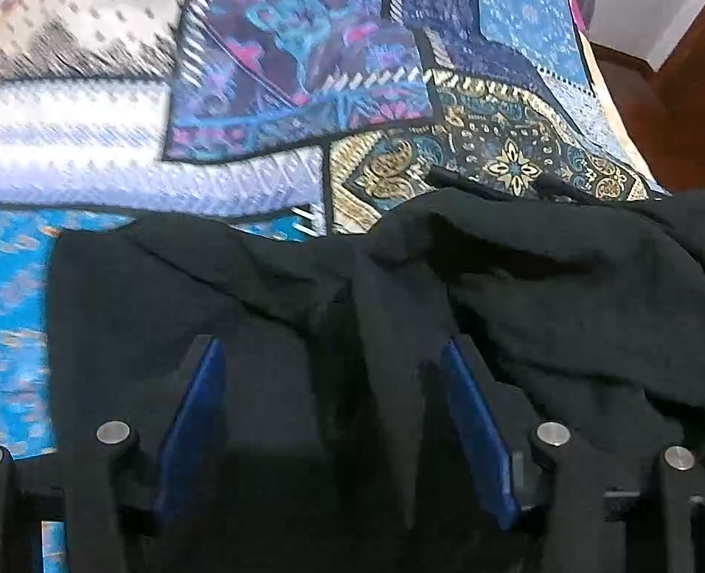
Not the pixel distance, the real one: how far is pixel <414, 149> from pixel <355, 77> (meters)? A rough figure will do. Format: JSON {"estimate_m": 0.07}
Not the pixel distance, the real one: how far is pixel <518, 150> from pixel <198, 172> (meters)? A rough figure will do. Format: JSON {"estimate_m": 0.22}
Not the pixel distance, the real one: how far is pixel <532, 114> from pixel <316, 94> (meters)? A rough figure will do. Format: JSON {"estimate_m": 0.15}
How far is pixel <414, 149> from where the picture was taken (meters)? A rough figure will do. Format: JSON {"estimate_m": 0.26}
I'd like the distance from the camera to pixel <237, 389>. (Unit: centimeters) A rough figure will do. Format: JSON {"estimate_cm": 21}
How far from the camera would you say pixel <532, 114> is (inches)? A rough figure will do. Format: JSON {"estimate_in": 11}
